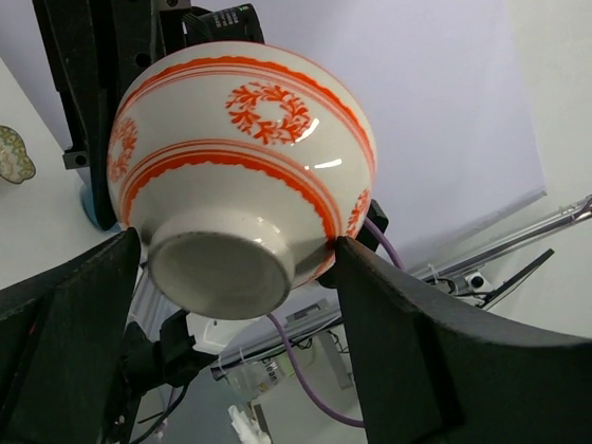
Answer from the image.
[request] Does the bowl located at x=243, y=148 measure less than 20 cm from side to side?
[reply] yes
